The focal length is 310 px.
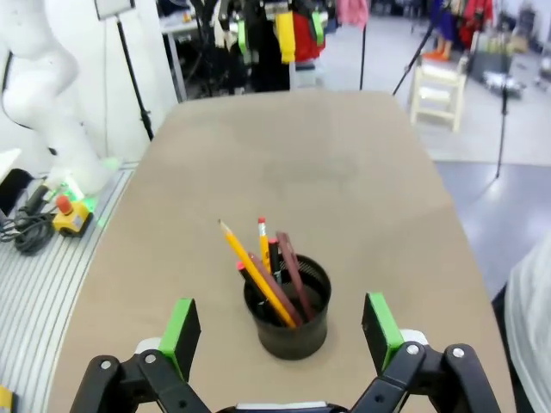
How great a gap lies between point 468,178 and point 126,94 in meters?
2.32

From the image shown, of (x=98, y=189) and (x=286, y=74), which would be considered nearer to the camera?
(x=98, y=189)

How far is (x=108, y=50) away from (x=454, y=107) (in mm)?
2716

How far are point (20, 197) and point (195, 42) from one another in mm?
3063

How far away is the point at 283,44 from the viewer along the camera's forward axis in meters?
1.50

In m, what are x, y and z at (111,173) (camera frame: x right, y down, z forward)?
(-0.481, -0.117, 0.822)

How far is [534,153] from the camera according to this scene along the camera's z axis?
2069mm

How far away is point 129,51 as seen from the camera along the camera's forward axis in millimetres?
1451

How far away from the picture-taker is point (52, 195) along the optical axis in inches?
27.88

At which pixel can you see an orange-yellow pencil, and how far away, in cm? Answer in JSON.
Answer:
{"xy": [254, 274], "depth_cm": 28.1}

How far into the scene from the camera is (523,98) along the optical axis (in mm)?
2855

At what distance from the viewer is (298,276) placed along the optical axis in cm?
30.4

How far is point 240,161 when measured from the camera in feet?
1.95

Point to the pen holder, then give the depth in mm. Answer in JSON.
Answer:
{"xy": [294, 342], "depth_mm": 285}

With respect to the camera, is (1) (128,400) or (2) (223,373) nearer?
(1) (128,400)

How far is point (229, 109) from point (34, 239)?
624 mm

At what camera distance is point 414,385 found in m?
0.09

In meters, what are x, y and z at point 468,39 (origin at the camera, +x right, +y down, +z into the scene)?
(2.501, -2.263, 3.046)

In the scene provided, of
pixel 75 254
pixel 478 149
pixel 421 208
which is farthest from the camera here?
pixel 478 149
